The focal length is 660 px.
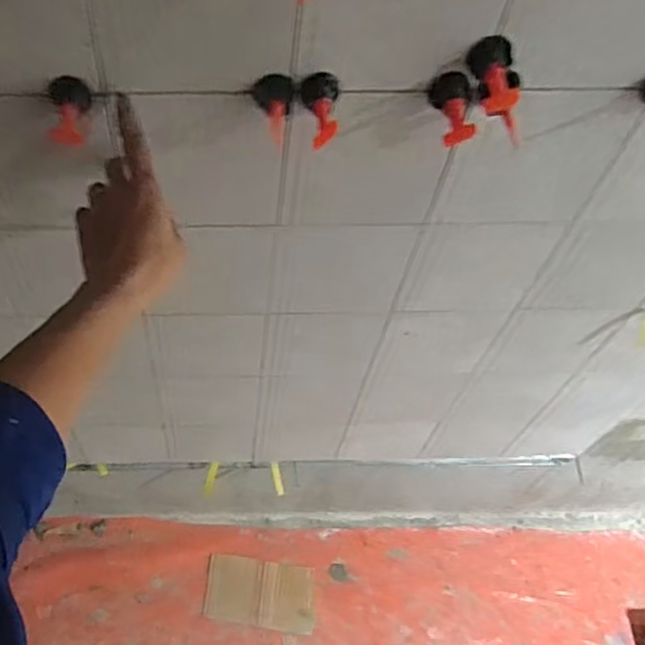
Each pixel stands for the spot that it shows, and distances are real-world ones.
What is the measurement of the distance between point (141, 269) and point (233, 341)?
1.212 feet

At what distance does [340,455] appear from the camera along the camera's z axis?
118.4cm

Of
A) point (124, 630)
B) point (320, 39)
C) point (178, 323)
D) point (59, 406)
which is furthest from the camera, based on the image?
point (124, 630)

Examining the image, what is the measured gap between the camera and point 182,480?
134.3cm

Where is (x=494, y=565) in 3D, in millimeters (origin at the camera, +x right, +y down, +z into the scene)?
(394, 566, 1530)

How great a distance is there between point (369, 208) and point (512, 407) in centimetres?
54.6

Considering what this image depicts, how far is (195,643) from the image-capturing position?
1.323 metres

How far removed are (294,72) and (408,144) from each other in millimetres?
128

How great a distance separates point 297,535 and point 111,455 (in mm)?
559

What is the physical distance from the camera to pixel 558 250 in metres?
0.782

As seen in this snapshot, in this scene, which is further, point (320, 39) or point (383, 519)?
point (383, 519)

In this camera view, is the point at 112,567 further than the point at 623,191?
Yes

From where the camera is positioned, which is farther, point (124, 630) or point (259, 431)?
point (124, 630)

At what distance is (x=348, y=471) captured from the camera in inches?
56.48

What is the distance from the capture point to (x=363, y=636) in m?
1.403

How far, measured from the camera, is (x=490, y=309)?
34.02 inches

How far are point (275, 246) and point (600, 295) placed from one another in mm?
409

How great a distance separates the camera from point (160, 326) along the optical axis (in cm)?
81.9

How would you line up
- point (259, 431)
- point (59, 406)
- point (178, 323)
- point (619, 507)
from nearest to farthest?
point (59, 406) < point (178, 323) < point (259, 431) < point (619, 507)

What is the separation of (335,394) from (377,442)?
0.691ft

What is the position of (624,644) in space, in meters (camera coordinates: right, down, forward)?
(0.665, 0.721, 1.484)

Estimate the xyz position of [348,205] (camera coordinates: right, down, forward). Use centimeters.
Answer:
(2.1, -11.2, 69.6)

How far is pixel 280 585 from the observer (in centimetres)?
143.0
